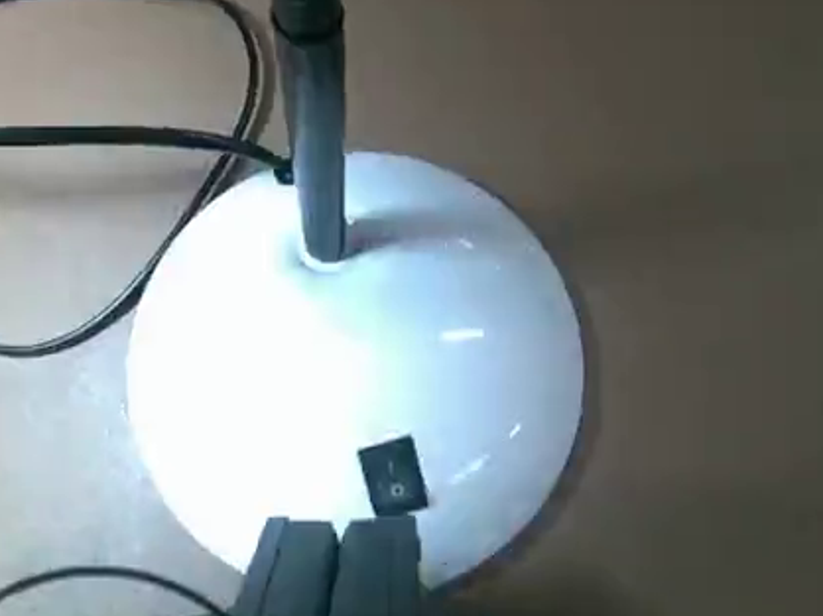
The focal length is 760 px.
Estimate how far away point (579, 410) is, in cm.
23.2
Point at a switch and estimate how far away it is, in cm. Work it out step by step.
Position in the image: (388, 475)
Opposite edges: (367, 484), (420, 471)
Apparent span = √((420 − 367)² + (484 − 471)²) = 55 px
True span ≈ 1.5 cm
Distance = focal length × true span ÷ apparent span = 760 × 1.5 ÷ 55 = 20.7 cm
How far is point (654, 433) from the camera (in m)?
0.239
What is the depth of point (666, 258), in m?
0.253
